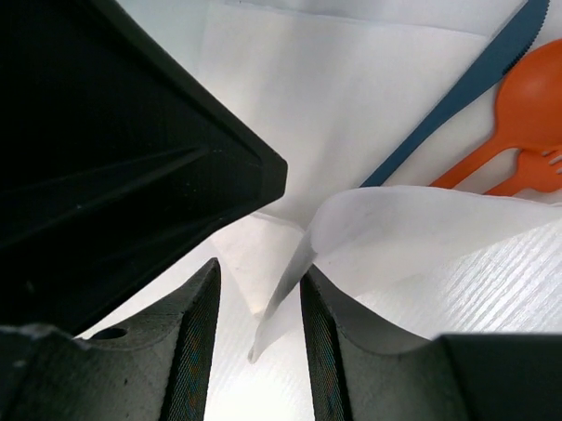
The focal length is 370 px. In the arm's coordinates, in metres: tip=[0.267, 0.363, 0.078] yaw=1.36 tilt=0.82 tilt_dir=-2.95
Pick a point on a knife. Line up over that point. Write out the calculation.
Knife: pixel (516, 37)
Going straight down, the gripper lands at: (302, 241)
Offset right in the image ~ 0.094 m
Offset up in the image ~ 0.096 m
Image right, in the arm's axes = (cos(yaw), sin(yaw)) = (cos(1.36), sin(1.36)) = (0.209, 0.978)
Image up, in the arm's axes = (-sin(yaw), cos(yaw)) = (-0.978, 0.209)
Move = offset right * image right + offset up * image up = 0.094 * (0.209, 0.978) + 0.096 * (-0.978, 0.209) = (-0.074, 0.112) m
New position = tip + move = (0.267, 0.363) + (-0.074, 0.112) = (0.193, 0.475) m
Distance to move = sqrt((-0.074)**2 + 0.112**2) = 0.134 m
Lined up already (within 0.02 m)? 0.134 >= 0.02, so no
